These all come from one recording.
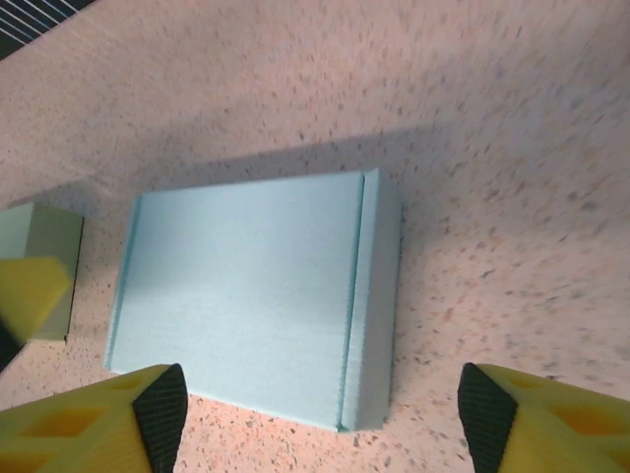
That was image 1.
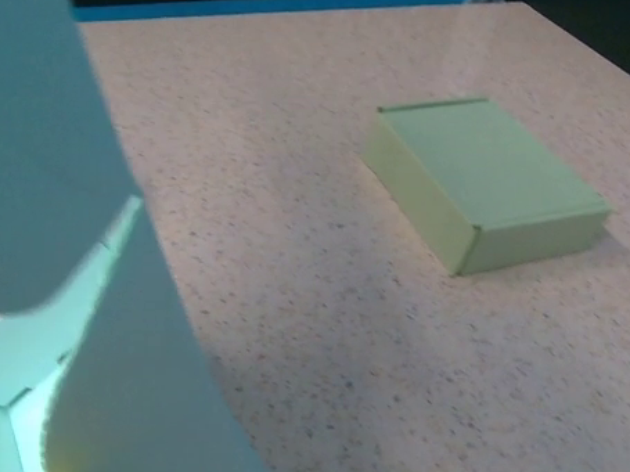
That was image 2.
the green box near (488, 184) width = 6.7 inches.
